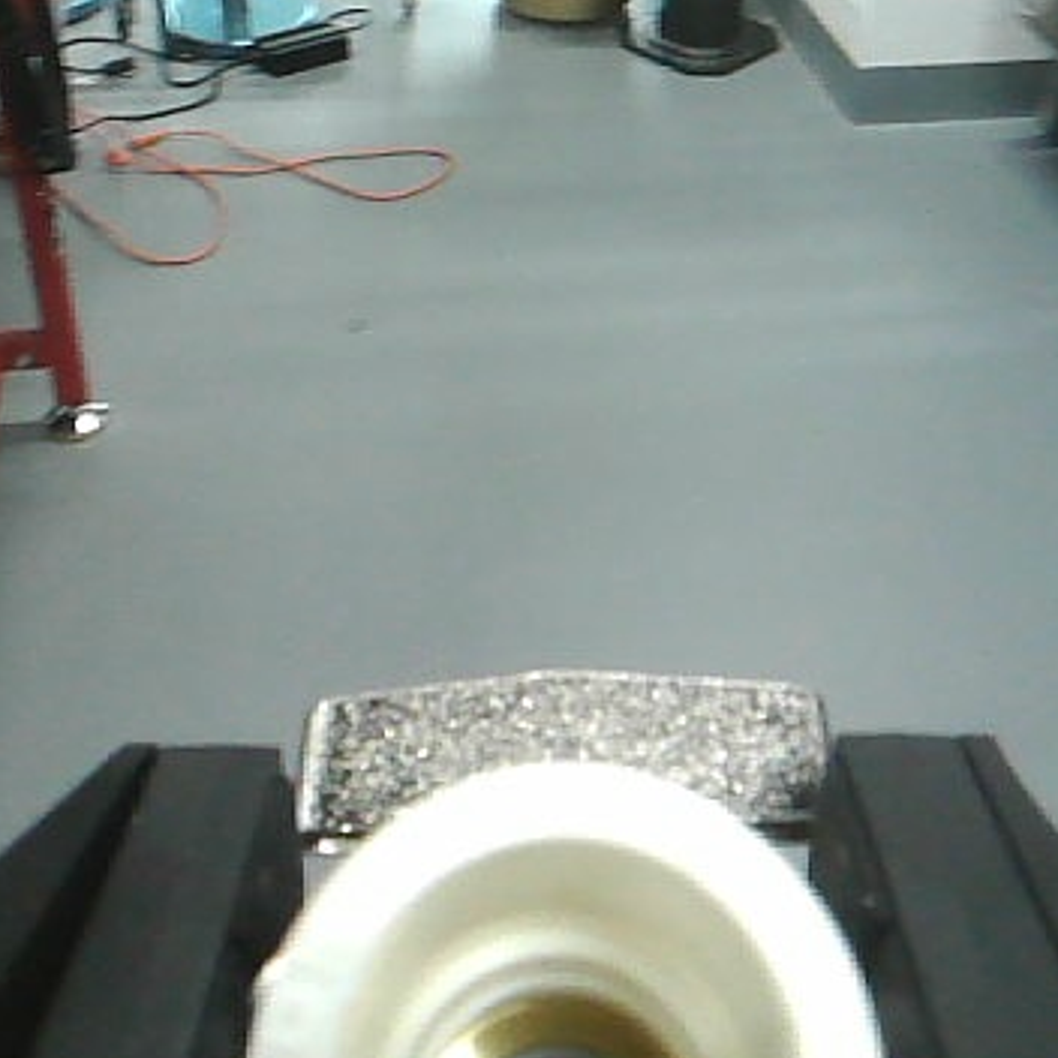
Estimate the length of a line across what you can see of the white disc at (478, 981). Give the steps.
True size ≈ 4.2 cm
Edge pixels: (262, 981), (861, 981)
Size in the image = 861 − 262 = 599 px
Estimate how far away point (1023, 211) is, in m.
2.489
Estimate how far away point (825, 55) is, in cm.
279.8
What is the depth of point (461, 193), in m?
2.463
